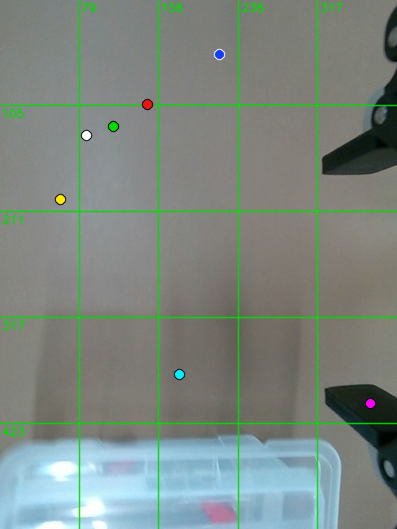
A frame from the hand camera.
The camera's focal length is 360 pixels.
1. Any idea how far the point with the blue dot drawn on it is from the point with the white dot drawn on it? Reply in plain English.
The distance from the point with the blue dot drawn on it to the point with the white dot drawn on it is 26.3 cm.
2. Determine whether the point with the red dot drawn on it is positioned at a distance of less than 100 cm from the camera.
yep
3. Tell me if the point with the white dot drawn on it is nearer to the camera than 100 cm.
yep
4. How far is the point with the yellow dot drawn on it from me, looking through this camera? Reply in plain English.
The distance between the lens and the point with the yellow dot drawn on it is 54.8 cm.
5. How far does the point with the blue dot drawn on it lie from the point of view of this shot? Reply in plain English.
The camera sees the point with the blue dot drawn on it at a depth of 59.5 cm.
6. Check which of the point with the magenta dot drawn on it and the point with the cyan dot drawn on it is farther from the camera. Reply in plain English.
As for the point with the magenta dot drawn on it and the point with the cyan dot drawn on it, the farther away is the point with the cyan dot drawn on it.
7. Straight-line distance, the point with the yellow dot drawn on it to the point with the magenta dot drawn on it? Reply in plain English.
The segment joining the point with the yellow dot drawn on it and the point with the magenta dot drawn on it has a length of 52.2 cm.
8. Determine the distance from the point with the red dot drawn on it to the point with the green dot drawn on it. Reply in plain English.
The 3D distance between the point with the red dot drawn on it and the point with the green dot drawn on it comes to 6.8 cm.
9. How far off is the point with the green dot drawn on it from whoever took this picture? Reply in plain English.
The distance between the camera and the point with the green dot drawn on it comes out to 56.2 cm.
